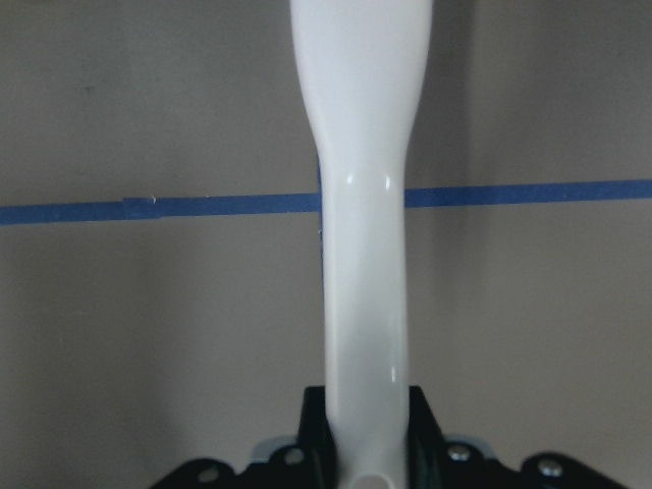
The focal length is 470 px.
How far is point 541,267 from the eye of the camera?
10.08 inches

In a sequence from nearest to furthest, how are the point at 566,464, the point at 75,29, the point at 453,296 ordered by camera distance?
1. the point at 566,464
2. the point at 75,29
3. the point at 453,296

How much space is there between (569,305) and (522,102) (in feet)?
0.395

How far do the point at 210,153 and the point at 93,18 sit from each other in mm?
74

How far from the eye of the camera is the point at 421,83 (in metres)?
0.124

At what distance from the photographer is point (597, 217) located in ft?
0.801

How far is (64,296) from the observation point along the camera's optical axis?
0.851 ft

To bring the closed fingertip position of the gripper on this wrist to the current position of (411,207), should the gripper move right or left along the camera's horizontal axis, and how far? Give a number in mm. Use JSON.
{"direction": "right", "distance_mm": 30}

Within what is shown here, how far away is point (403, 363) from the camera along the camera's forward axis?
0.419 feet

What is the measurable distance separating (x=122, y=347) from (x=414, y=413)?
0.656 ft

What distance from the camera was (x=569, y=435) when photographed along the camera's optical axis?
30.6cm

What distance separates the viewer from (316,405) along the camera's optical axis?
0.465 feet

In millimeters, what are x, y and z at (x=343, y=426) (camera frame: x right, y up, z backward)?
(3, -50, -126)

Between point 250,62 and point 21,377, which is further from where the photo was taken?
point 21,377

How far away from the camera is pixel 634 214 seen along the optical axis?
0.244m

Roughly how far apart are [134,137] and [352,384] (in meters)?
0.165

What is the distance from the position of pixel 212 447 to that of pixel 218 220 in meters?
0.161

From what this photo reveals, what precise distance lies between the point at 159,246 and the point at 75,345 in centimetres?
8.6

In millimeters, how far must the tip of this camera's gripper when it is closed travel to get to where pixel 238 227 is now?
123

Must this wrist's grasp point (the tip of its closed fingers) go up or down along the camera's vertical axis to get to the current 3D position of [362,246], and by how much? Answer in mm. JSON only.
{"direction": "up", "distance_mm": 59}

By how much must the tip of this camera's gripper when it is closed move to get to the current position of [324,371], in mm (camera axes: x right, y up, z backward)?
(-15, -17, -119)

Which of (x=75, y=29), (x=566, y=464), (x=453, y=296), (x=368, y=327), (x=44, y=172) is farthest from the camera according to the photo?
(x=453, y=296)

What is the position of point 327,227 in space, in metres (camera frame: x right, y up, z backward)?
(-0.001, 0.004, -0.127)

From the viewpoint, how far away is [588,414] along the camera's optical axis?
11.76 inches

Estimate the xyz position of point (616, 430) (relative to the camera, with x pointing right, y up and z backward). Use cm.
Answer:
(18.5, -12.3, -30.5)

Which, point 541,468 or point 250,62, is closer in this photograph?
point 541,468

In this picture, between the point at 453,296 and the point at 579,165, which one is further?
the point at 453,296
